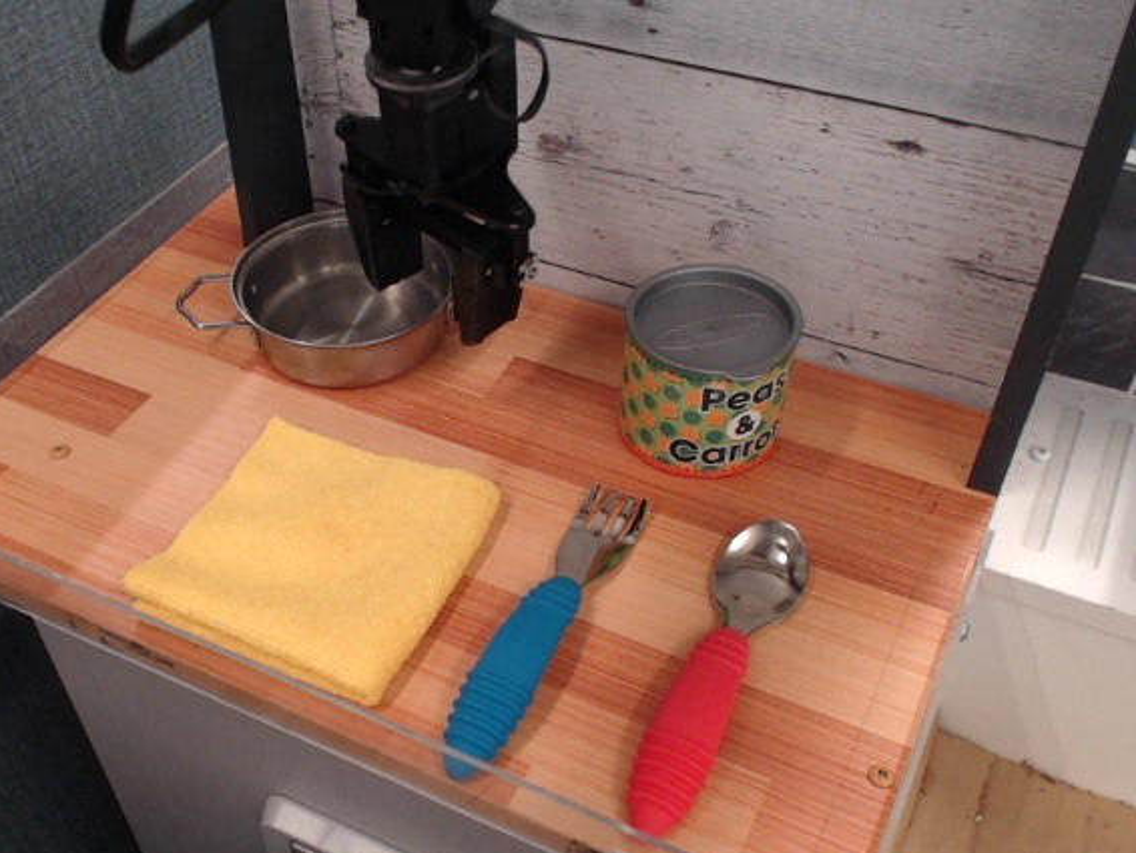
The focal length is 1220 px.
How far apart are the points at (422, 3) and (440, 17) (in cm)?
0.7
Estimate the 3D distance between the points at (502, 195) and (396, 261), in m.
0.082
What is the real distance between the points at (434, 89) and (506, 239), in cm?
6.3
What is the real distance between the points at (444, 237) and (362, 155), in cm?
5.2
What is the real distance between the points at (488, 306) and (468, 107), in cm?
7.9
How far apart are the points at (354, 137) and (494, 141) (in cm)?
5.8
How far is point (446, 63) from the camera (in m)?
0.417
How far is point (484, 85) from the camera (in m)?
0.440
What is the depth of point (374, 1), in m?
0.406
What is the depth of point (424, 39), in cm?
41.1
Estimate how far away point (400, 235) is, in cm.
51.0
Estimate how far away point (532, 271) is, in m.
0.459
